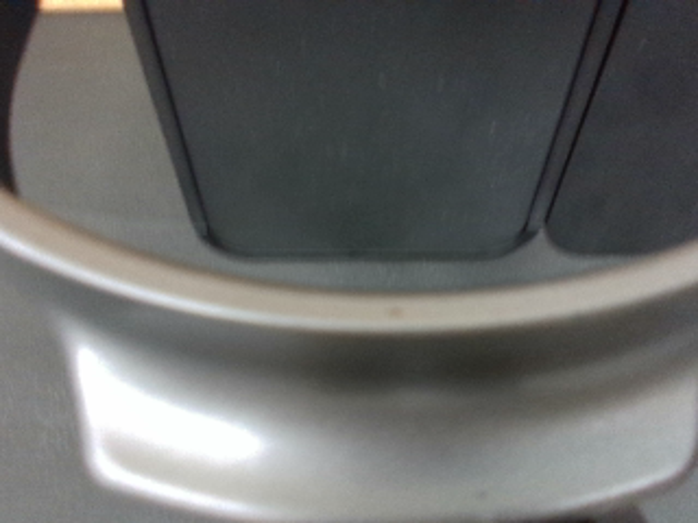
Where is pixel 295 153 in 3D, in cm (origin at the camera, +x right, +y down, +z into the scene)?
(-2.0, -3.2, 20.2)

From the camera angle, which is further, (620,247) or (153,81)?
(620,247)

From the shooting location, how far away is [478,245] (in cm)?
23.8

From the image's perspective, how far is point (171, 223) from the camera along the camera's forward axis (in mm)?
387

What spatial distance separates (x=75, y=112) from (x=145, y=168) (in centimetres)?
7.2

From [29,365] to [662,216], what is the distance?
29.2 centimetres

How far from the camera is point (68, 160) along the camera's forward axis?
0.413 meters

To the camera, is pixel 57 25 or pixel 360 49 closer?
pixel 360 49

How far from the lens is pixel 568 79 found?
180mm

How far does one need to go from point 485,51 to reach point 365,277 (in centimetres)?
18.6

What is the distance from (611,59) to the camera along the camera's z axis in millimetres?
175

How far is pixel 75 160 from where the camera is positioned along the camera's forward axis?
1.355 ft

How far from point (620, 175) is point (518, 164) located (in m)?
0.033

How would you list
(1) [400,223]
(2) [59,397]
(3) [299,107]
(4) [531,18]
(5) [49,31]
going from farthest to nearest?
1. (5) [49,31]
2. (2) [59,397]
3. (1) [400,223]
4. (3) [299,107]
5. (4) [531,18]

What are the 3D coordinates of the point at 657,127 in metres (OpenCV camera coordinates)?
(0.085, -0.038, 0.193)

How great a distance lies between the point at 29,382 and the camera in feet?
1.068

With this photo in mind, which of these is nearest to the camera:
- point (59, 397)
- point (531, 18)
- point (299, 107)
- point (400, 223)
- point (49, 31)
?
point (531, 18)

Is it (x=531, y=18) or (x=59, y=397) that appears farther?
(x=59, y=397)

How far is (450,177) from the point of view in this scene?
0.690 feet

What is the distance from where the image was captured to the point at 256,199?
218 mm

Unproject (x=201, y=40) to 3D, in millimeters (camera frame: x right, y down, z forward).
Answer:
(-40, -56, 170)

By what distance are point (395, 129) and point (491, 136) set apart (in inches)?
1.12

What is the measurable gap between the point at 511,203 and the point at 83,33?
39.2 centimetres
